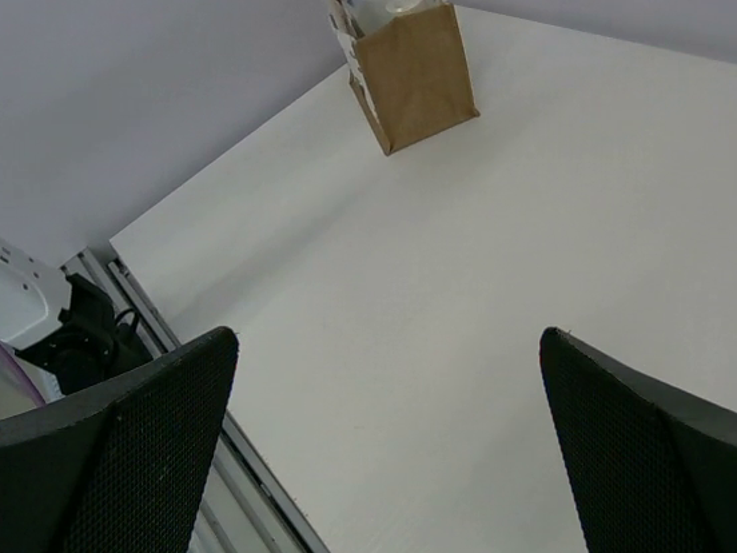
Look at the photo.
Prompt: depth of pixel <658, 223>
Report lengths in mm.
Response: Approximately 504mm.

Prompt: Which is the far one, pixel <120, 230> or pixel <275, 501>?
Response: Farther: pixel <120, 230>

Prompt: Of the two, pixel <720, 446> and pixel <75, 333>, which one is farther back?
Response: Pixel <75, 333> is further.

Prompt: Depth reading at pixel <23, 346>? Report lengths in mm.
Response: 463mm, roughly.

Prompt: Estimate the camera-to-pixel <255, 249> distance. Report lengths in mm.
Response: The depth is 680mm.

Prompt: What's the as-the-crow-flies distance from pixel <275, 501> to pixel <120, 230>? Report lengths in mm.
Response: approx 536mm

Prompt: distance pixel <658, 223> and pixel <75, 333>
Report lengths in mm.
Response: About 561mm apart.

